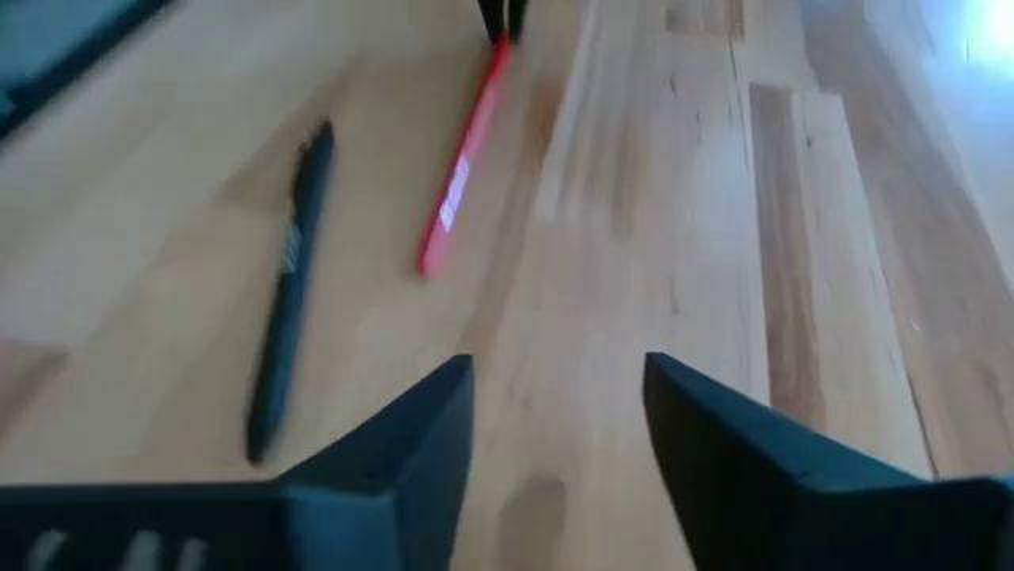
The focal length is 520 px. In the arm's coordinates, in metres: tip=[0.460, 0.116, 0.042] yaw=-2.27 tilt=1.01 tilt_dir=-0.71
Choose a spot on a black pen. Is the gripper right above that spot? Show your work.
Black pen: pixel (276, 370)
Spot straight below the gripper: (551, 453)
Error right in the picture ~ -0.083 m
Error up in the picture ~ 0.023 m
Picture right, in the arm's axes = (cos(yaw), sin(yaw)) = (cos(-2.27), sin(-2.27)) = (-0.644, -0.765)
Picture up, in the arm's axes = (-sin(yaw), cos(yaw)) = (0.765, -0.644)
Move = error right * picture right + error up * picture up = -0.083 * (-0.644, -0.765) + 0.023 * (0.765, -0.644) = (0.071, 0.049) m
Goal = tip + move = (0.460, 0.116) + (0.071, 0.049) = (0.531, 0.165) m
Length of the move = sqrt(0.071**2 + 0.049**2) = 0.086 m
Lined up (within 0.02 m)? 0.086 >= 0.02, so no
